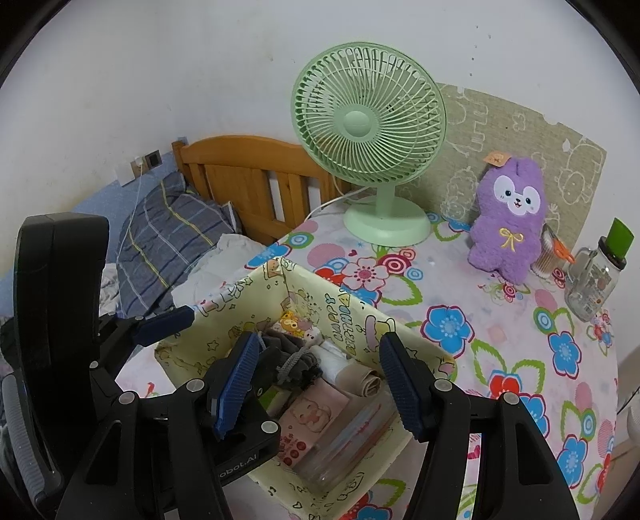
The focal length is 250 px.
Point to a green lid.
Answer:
[620, 239]

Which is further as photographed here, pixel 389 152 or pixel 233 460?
pixel 389 152

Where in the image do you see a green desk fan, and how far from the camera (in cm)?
[369, 131], 26.0 cm

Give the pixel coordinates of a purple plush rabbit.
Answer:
[508,221]

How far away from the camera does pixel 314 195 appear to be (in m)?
0.681

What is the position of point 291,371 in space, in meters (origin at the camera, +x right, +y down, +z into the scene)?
(-0.022, 0.080, 0.190)

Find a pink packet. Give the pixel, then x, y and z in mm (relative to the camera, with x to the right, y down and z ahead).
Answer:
[316,412], at (-2, 119, 188)

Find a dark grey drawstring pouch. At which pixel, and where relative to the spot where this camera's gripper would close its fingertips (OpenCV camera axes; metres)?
[291,362], offset (-0.023, 0.035, 0.061)

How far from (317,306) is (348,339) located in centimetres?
4.4

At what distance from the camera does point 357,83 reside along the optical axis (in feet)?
0.743

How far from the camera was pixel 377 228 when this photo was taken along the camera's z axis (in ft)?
1.378

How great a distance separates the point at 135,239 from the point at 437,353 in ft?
3.516

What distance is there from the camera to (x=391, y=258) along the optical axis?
39.1cm

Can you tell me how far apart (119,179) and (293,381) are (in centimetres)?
124.9

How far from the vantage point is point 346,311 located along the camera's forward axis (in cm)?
21.3

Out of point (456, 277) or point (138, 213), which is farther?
point (138, 213)

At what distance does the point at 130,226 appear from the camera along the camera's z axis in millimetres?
832

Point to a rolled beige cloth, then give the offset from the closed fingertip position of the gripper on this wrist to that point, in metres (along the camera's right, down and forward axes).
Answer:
(359,378), offset (0.031, 0.044, 0.048)

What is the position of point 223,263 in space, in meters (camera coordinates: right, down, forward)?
(-0.216, -0.024, 0.530)

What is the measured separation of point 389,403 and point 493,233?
316mm

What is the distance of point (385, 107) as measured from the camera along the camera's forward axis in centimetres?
23.4

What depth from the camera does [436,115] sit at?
0.741 feet

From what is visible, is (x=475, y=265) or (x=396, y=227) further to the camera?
(x=396, y=227)
